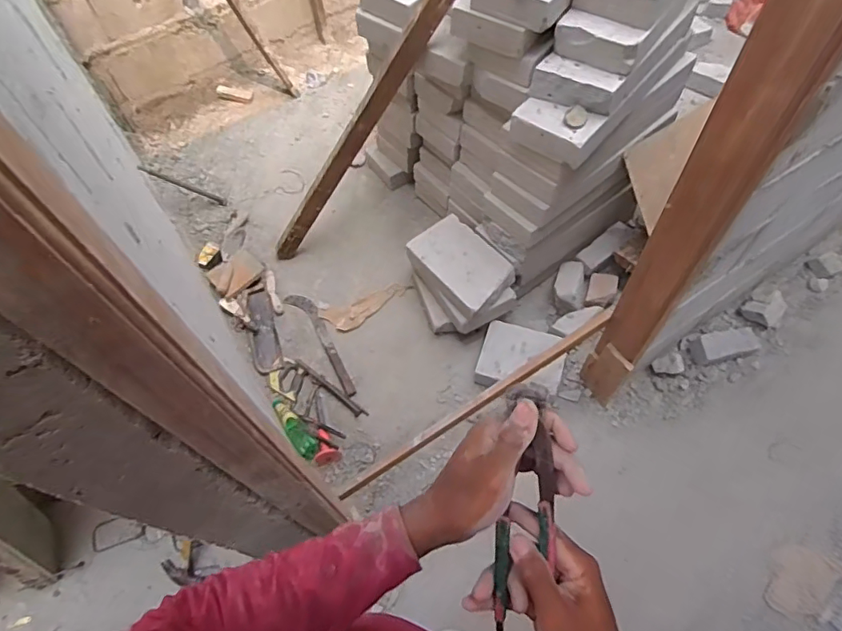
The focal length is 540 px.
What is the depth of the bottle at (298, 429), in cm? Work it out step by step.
Edge pixels: (274, 399), (314, 456)
Actual span ≈ 21.2 cm
Span in pixels = √((314 - 274)² + (456 - 399)²) = 70 px
Depth = focal length × actual span / span in pixels = 540 × 21.2 / 70 = 163.5 cm
